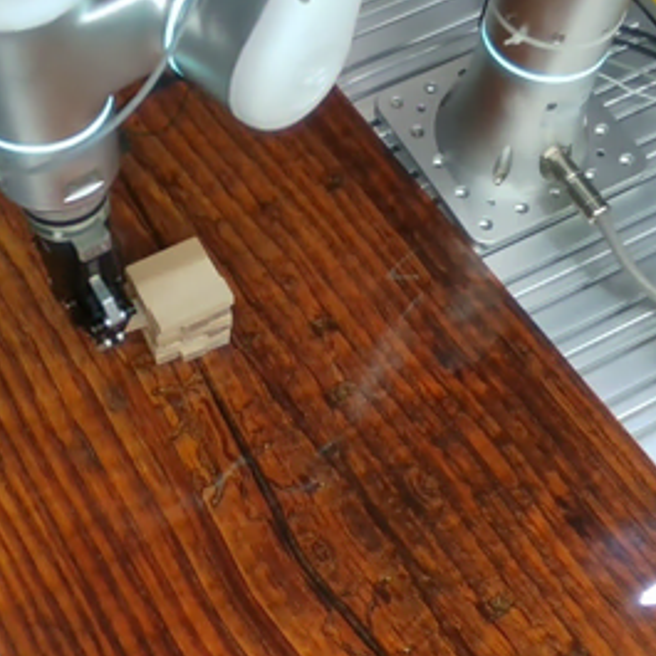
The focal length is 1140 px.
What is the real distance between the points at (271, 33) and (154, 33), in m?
0.085
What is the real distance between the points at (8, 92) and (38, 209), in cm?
12.3
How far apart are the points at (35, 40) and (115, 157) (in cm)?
15.6
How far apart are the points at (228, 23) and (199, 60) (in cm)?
3.5
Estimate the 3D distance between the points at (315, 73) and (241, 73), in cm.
5.2
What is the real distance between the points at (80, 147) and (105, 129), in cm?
2.8
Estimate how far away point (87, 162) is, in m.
0.800
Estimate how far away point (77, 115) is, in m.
0.757
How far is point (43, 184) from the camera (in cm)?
80.2
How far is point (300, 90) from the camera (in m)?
0.725
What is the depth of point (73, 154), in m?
0.789
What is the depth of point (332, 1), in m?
0.691
